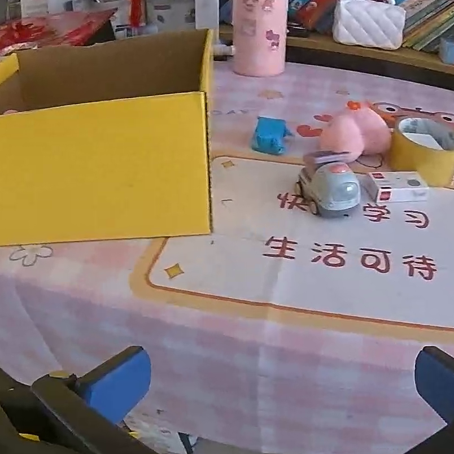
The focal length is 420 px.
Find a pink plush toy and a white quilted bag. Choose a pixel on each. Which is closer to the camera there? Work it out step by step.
Pink plush toy: at (357, 131), depth ≈ 40.6 cm
White quilted bag: at (372, 24), depth ≈ 65.2 cm
Compare the depths: 40.6 < 65.2
Answer: pink plush toy
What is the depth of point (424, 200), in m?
0.39
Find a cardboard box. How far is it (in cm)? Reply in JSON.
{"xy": [103, 154], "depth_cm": 26.7}
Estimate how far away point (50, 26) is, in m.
0.69
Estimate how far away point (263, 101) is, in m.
0.55
